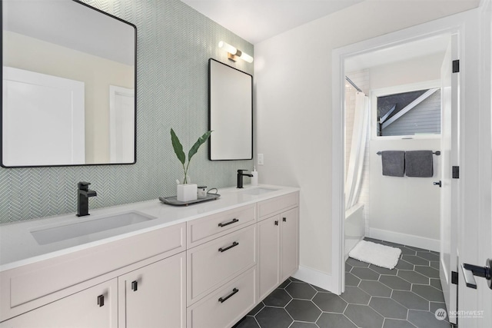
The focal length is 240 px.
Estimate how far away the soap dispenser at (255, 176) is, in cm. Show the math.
Endpoints: (254, 165), (254, 185)
Real span: about 21.2 cm
Span in the image = 185 - 165 = 20 px
Depth = focal length * real span / span in the image = 240 * 21.2 / 20 = 254.4 cm
